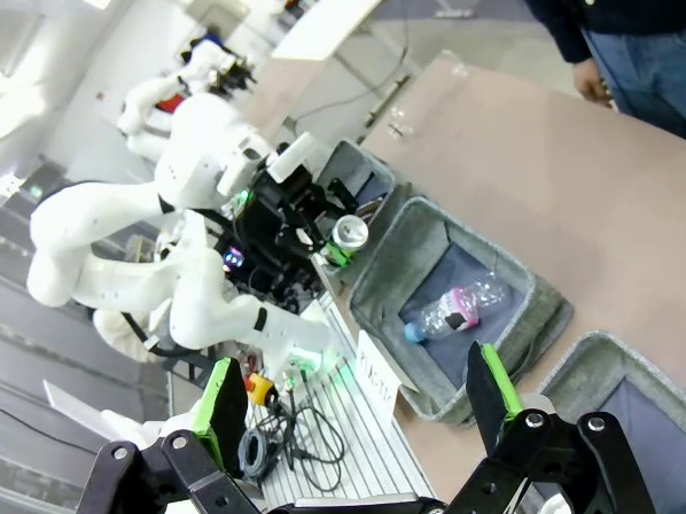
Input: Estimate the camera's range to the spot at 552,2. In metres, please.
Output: 0.557 metres or so.
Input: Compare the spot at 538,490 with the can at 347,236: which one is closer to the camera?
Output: The closer one is the spot at 538,490.
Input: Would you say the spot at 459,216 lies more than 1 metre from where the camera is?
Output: No.
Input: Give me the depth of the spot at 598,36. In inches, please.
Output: 20.8 inches, roughly.
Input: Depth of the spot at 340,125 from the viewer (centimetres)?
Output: About 220.3 centimetres.
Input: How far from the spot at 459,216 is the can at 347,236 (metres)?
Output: Estimated: 0.220 metres.
